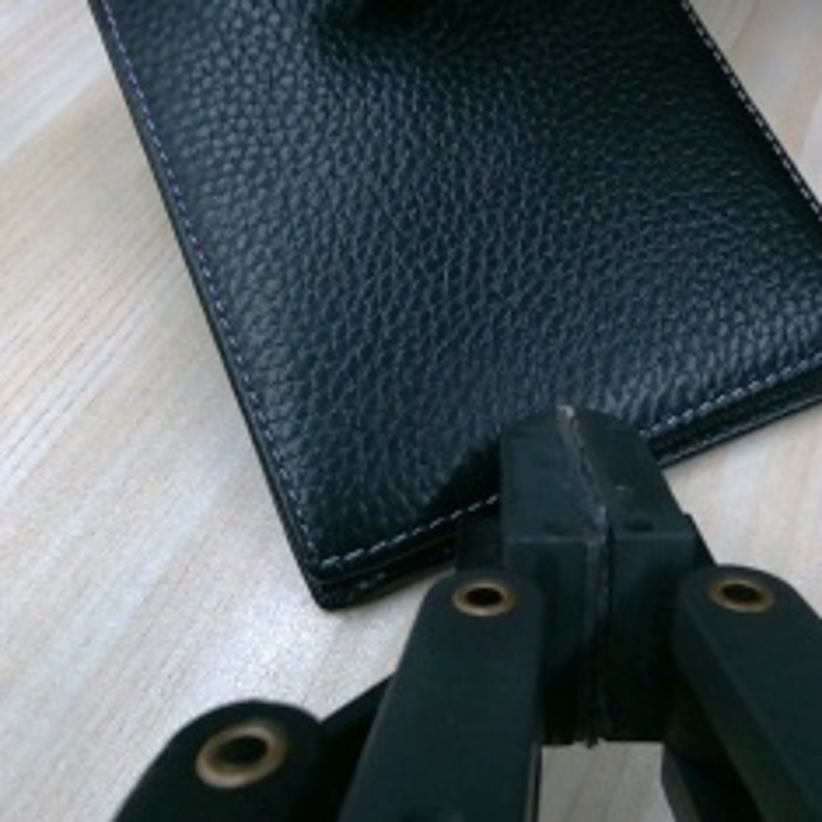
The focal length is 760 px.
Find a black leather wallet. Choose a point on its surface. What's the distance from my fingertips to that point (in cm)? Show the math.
Where the fingertips would meet: at (568, 470), depth ~ 11.4 cm
Black leather wallet: at (501, 222), depth ~ 11.1 cm
Ahead = object depth - fingertip depth = 11.1 - 11.4 = -0.3 cm
Right of the fingertips ~ -1.0 cm
Down from the fingertips ~ -3.7 cm
Straight-line distance = sqrt(ahead**2 + right**2 + down**2) = sqrt((-0.3)**2 + (-1.0)**2 + (-3.7)**2) = 3.8 cm
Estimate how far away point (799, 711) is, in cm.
5.4
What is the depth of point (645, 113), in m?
0.122
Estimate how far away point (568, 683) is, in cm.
7.5
